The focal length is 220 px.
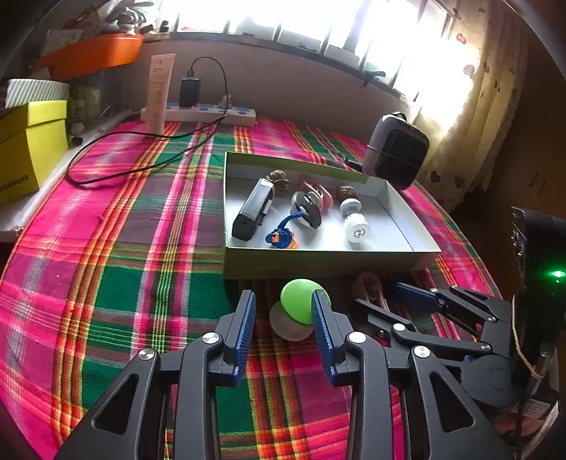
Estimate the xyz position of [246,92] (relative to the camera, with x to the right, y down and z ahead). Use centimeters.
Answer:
(-9.9, -39.8, 48.2)

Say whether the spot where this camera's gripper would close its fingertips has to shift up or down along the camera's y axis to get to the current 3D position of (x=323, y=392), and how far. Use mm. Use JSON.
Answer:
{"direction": "down", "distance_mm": 65}

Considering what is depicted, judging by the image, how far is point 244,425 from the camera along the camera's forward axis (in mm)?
91

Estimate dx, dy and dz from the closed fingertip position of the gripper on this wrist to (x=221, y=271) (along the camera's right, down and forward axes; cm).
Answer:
(-4.7, -1.1, 3.1)

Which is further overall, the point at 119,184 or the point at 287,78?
the point at 287,78

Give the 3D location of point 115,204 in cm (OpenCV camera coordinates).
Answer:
(-17.2, -3.7, 17.4)

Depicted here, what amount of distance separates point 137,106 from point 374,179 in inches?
23.61

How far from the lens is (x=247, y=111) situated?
0.415 meters

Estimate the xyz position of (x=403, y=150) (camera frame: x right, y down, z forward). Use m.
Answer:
(0.212, -0.158, 0.321)

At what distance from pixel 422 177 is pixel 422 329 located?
2.515ft

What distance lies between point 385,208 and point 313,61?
1.564ft

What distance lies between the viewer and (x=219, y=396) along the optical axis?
0.328 ft

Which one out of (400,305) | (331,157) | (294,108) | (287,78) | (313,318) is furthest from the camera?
(294,108)

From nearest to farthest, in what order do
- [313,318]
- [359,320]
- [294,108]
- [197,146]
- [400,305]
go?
[313,318] < [359,320] < [400,305] < [197,146] < [294,108]

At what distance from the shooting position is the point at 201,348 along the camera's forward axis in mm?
72

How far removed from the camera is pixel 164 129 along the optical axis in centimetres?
32.5

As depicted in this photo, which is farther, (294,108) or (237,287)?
(294,108)

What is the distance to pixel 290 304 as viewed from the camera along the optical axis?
0.121 m

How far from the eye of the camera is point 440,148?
0.618 meters

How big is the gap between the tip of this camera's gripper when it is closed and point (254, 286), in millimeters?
37

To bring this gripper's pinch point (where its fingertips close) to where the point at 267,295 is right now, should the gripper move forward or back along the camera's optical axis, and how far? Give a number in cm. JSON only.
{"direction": "forward", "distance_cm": 2.9}

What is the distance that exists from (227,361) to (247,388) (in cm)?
5.7

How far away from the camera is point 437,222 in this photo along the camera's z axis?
14.16 inches

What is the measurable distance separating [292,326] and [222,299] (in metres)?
0.055

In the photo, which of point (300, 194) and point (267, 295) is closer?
point (267, 295)

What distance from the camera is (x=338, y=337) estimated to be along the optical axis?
0.079 m
